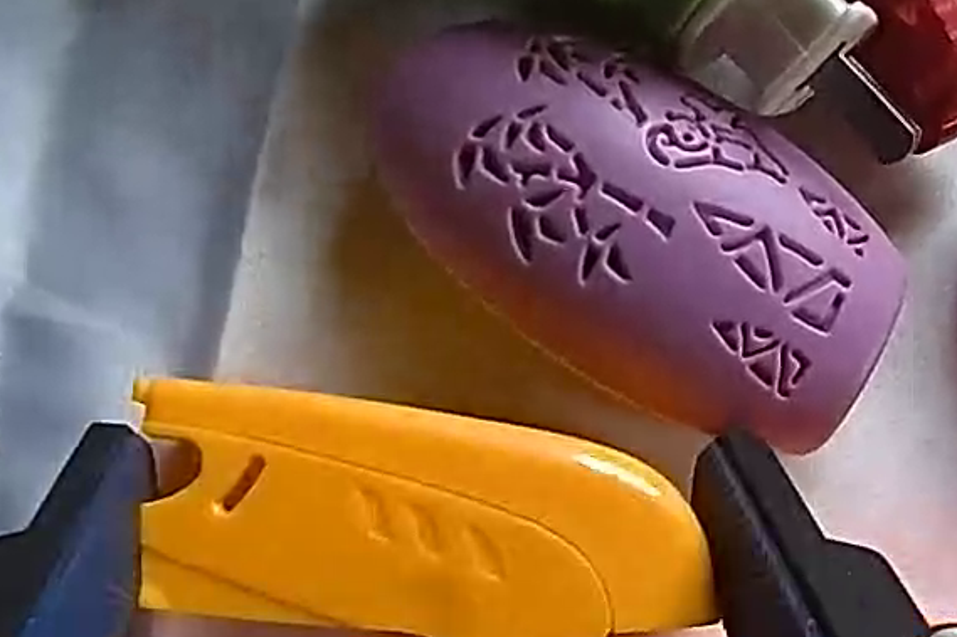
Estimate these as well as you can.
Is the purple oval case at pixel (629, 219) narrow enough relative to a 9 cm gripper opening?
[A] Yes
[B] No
A
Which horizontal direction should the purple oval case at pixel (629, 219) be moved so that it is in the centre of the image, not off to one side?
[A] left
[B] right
A
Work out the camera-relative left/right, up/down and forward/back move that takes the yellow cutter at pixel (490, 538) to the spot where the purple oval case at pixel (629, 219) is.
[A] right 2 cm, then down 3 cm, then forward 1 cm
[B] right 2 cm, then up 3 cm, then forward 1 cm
B
